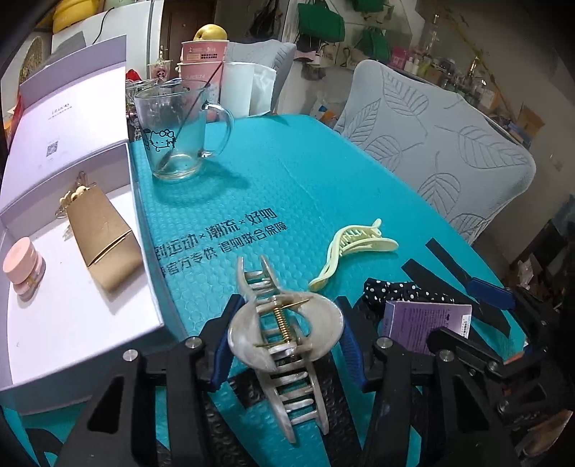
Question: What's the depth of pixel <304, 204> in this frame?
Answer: Somewhere near 232 mm.

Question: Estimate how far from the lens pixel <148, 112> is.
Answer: Roughly 156 mm.

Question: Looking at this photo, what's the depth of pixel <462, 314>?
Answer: It's 129 mm away.

